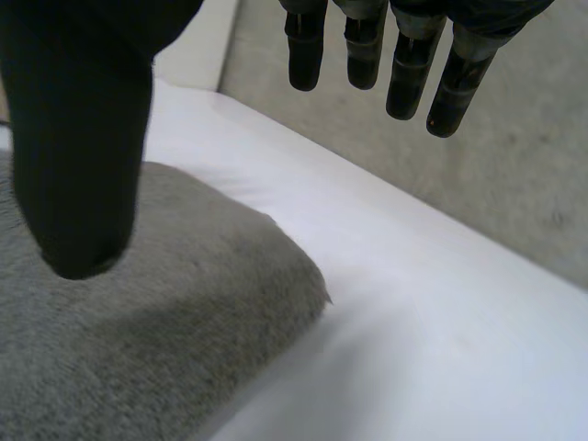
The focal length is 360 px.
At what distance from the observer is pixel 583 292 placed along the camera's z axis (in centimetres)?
51.1

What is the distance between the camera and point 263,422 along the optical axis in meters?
0.18

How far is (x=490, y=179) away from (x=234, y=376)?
537 millimetres

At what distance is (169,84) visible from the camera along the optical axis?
0.81 metres

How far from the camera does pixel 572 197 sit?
0.51m

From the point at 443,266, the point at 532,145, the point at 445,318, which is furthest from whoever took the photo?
the point at 532,145

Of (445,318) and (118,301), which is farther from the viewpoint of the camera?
(445,318)

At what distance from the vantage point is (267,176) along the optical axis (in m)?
0.47

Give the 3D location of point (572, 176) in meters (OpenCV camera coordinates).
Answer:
(0.399, -0.058, 0.507)

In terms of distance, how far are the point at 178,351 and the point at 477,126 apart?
56.8cm

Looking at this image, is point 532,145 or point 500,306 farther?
point 532,145

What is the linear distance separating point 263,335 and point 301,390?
0.04 meters

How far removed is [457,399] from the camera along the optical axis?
0.762ft

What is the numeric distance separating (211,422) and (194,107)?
617mm

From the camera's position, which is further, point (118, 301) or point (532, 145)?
point (532, 145)

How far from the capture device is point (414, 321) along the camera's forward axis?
293mm

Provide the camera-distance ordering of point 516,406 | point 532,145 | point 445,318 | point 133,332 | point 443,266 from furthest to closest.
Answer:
point 532,145 > point 443,266 > point 445,318 > point 516,406 > point 133,332

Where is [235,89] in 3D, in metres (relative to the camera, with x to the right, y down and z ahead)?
(-0.137, -0.318, 0.900)

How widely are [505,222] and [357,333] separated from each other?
0.43 meters

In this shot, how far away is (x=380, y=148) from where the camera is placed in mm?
683

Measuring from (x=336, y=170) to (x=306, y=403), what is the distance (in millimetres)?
470

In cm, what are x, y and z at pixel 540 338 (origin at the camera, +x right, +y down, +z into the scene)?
(23.7, 11.5, 33.9)

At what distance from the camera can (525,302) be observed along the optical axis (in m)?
0.40
